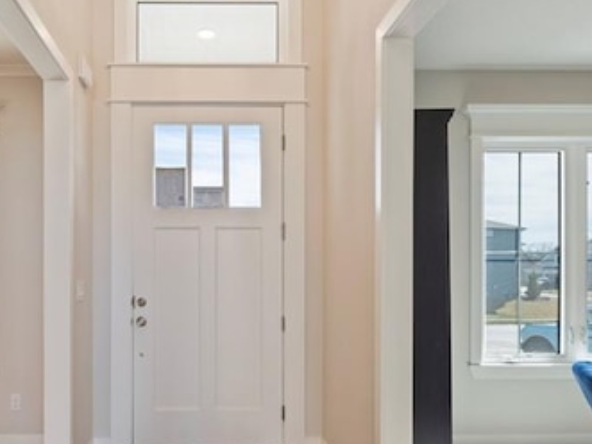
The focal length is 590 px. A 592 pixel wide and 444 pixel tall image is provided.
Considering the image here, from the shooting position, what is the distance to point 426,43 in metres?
4.14

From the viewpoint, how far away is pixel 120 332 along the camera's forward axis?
391 centimetres

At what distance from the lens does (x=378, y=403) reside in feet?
9.01

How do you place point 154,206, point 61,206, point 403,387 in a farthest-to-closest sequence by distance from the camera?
point 154,206 → point 61,206 → point 403,387

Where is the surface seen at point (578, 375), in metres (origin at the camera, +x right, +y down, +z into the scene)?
(1.28, 0.71, 2.90)

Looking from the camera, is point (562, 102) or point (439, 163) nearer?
point (439, 163)

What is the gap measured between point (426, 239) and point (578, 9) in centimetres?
171

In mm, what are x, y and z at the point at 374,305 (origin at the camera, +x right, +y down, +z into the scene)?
(360, 399, 2864)

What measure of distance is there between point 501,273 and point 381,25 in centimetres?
244

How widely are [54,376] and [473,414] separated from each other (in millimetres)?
2971

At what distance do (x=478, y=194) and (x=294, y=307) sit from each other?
159 cm

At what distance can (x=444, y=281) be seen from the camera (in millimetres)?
3169

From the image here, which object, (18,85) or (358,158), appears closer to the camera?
(358,158)

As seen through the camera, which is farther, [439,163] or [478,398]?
[478,398]

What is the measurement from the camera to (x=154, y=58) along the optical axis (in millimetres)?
4201

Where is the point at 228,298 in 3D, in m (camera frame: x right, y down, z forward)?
(-0.48, 0.53, 4.08)

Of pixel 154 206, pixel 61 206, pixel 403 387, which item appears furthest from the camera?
pixel 154 206

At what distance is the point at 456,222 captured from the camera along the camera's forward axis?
14.9 ft

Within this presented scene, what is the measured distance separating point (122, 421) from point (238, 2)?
3.05 meters

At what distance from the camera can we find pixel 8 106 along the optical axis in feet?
13.3

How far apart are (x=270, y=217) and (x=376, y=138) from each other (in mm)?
1418

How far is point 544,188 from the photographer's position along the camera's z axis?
188 inches

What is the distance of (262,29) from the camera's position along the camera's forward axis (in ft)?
14.4
